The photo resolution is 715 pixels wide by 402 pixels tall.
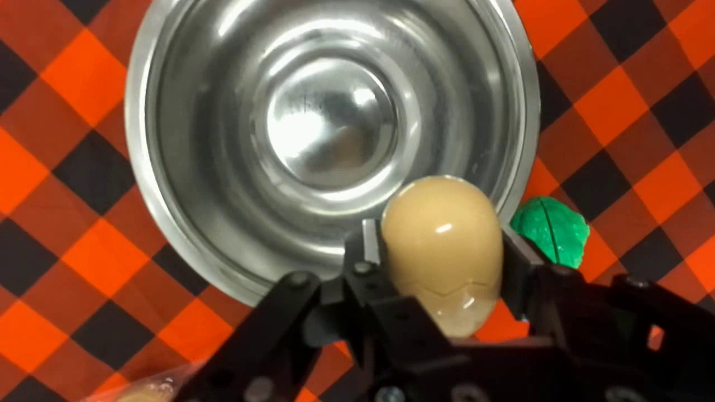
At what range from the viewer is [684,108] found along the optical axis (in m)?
0.29

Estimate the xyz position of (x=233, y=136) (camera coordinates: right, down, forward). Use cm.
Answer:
(-7.2, -3.8, 23.6)

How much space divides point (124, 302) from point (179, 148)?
0.14 metres

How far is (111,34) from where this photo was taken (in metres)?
0.24

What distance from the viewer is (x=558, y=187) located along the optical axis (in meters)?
0.30

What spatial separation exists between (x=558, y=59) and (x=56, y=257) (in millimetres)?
357

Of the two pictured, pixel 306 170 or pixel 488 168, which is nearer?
pixel 488 168

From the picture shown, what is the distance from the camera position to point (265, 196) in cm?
24.4

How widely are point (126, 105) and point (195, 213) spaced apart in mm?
60

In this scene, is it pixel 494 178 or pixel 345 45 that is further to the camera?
pixel 345 45

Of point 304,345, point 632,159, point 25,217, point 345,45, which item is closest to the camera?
point 304,345

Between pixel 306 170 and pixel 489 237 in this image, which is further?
pixel 306 170

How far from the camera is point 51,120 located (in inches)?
9.86

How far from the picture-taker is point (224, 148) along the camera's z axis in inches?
9.12

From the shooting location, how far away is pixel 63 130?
0.25 m

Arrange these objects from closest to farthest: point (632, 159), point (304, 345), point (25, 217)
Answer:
1. point (304, 345)
2. point (25, 217)
3. point (632, 159)

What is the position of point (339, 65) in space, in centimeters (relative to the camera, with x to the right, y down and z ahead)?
(-1.2, -8.2, 24.4)

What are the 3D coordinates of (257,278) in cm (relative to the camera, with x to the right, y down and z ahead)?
(-5.3, 3.9, 21.4)

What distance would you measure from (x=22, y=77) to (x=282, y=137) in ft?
0.51

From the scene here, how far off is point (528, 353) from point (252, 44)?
0.20m

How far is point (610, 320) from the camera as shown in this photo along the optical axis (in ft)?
0.32

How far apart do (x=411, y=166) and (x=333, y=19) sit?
0.315ft

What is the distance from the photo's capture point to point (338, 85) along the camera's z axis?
0.811 ft
